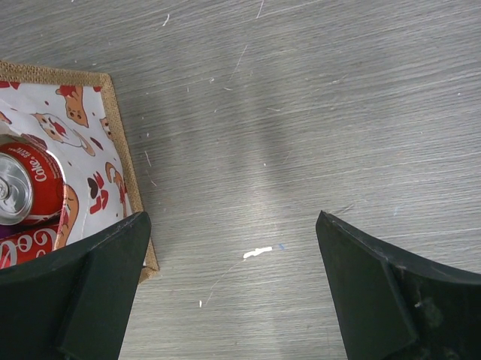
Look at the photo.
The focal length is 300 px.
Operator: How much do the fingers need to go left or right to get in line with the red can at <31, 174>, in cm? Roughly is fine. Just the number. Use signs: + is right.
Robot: -14
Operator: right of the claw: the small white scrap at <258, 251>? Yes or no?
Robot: yes
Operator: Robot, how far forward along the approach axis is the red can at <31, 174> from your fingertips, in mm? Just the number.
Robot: 56
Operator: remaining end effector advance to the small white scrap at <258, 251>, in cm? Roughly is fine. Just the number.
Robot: 6
